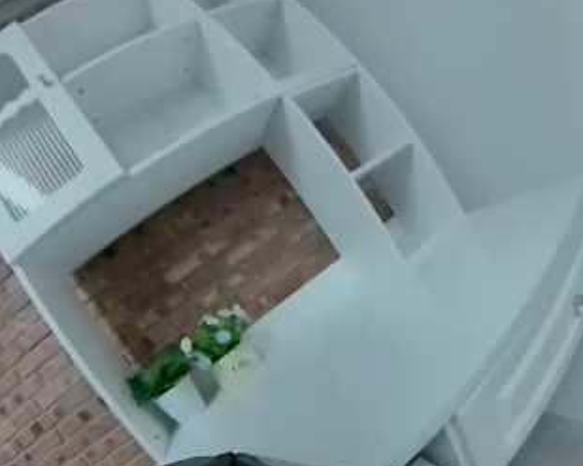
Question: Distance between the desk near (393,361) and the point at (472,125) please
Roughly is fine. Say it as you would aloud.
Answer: Ninety centimetres

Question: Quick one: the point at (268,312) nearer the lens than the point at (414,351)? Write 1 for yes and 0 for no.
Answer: 0

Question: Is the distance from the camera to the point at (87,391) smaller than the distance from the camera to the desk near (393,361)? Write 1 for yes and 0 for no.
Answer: 0

